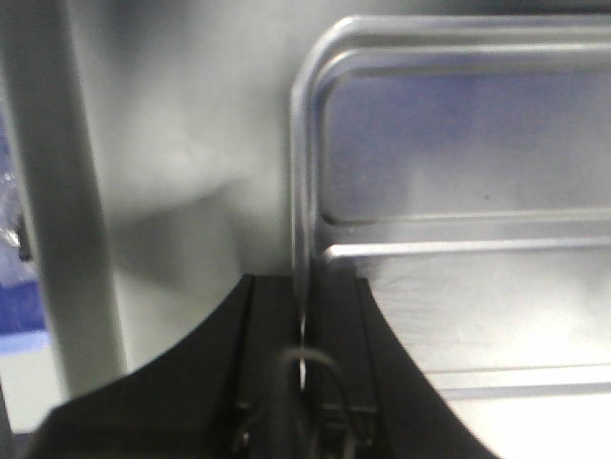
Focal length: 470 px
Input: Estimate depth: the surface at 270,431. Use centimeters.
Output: The camera is 7.7 cm from the surface at 270,431.
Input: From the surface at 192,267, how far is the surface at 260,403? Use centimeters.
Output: They're about 5.6 cm apart.
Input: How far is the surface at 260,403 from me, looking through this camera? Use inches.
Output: Looks like 3.1 in.
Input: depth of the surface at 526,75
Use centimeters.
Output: The surface at 526,75 sits about 10.8 cm away.
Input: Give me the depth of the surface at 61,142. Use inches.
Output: 4.2 in, roughly.
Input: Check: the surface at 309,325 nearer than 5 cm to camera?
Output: no
